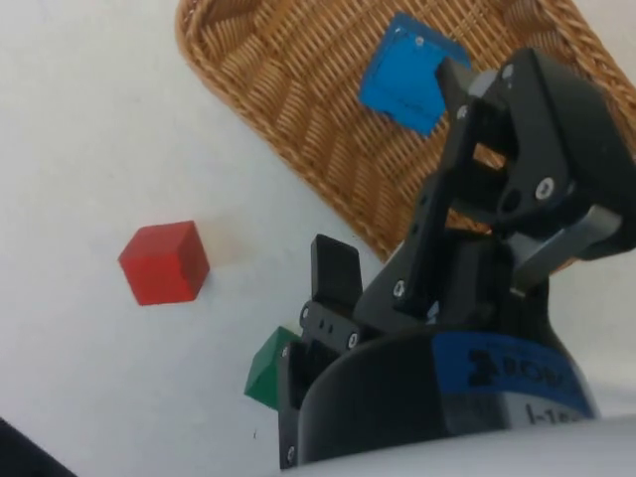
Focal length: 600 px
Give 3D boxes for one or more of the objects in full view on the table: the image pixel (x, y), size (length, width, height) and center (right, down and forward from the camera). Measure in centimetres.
red cube: [165, 263], [5.0, 4.9, 5.0], [-12.3, 1.7, 49.8] cm

